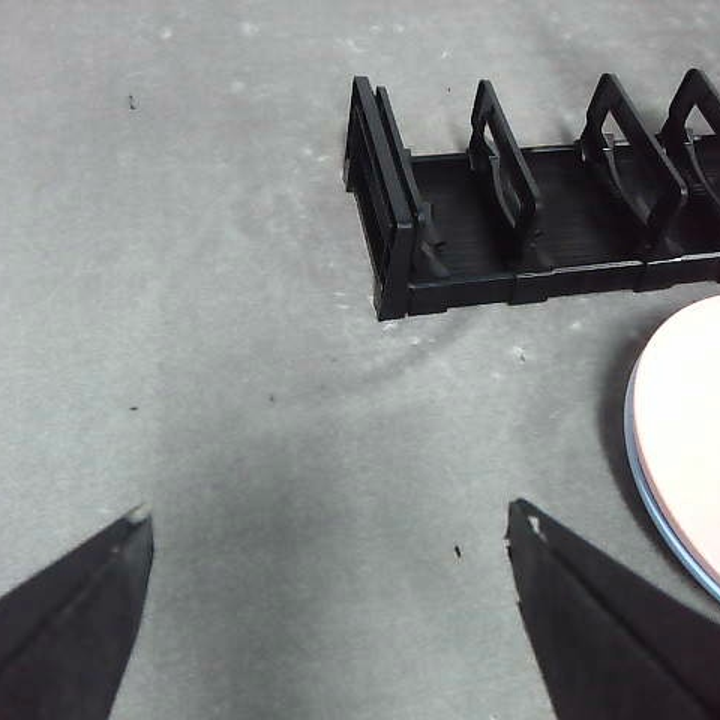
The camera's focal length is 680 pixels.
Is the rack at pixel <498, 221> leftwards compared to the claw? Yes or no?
no
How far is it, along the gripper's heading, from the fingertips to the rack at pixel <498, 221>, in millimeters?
The rack at pixel <498, 221> is 326 mm ahead.
